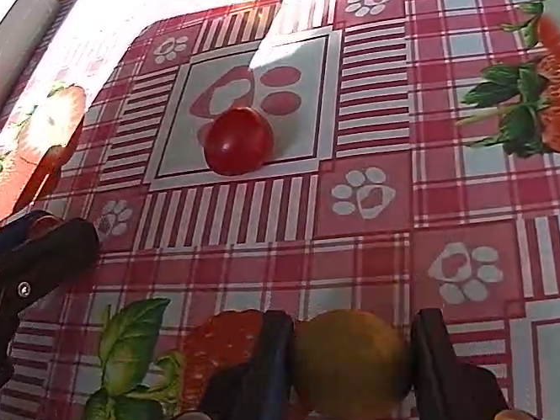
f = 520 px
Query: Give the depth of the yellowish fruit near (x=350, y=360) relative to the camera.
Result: The camera is 4.2in from the yellowish fruit near (x=350, y=360).
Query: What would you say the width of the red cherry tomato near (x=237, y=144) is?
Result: Probably around 0.9in.
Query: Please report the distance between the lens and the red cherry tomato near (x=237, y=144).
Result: 6.4in, roughly.
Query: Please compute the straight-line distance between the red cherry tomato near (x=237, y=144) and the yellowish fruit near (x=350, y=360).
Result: Approximately 3.3in.
